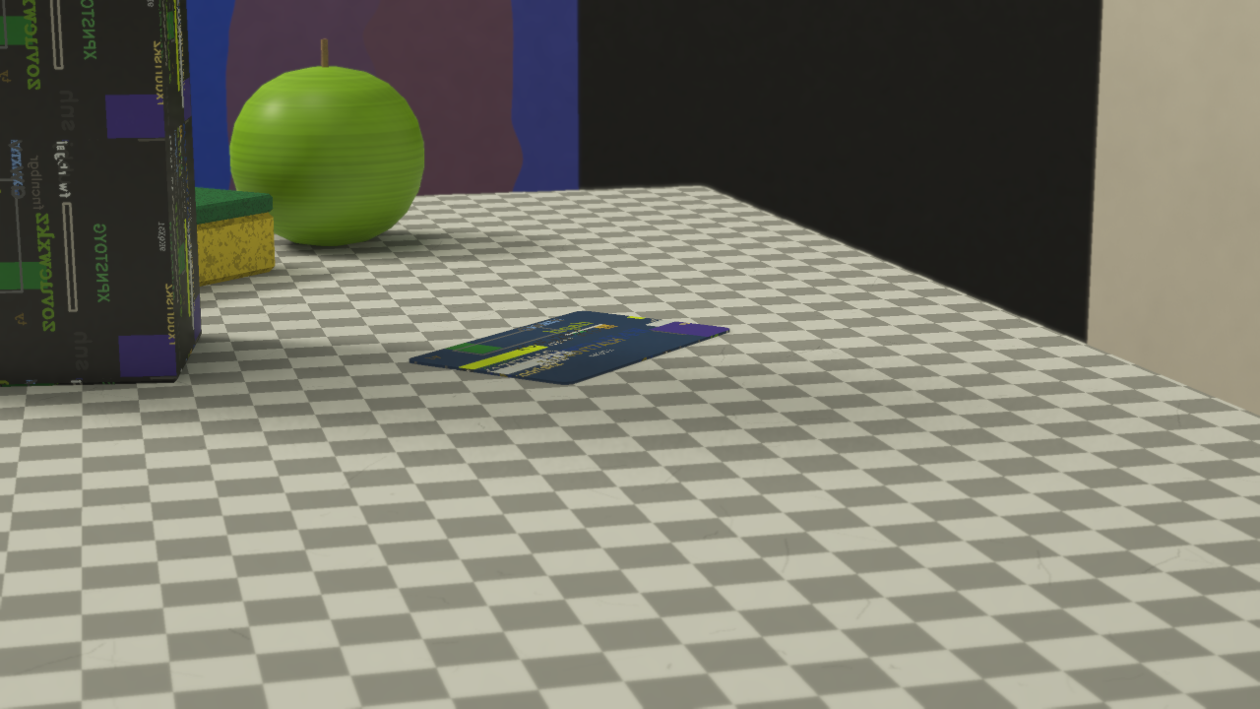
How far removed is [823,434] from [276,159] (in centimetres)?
31.2

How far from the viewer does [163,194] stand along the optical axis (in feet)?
1.684

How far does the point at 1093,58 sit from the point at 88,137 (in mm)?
3466

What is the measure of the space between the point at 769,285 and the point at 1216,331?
306 millimetres

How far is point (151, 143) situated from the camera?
51.0 cm

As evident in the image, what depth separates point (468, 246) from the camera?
74.9cm

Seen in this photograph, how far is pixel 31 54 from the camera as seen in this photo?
503 mm

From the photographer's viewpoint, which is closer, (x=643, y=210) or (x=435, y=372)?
(x=435, y=372)

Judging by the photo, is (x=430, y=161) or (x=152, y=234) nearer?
(x=152, y=234)

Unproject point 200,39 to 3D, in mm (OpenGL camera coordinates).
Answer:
(-243, 178, -1143)

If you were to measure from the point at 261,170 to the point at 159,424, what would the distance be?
0.832ft

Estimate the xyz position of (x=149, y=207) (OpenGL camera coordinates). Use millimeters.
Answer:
(-122, 37, -514)

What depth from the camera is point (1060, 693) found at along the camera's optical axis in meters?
0.311

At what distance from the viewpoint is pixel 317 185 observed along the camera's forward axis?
28.16 inches

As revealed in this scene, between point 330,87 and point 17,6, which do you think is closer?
point 17,6

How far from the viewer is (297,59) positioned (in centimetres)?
115.9

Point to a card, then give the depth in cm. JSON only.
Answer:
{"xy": [570, 347], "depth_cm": 56.4}

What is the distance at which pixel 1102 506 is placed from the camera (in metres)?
0.411
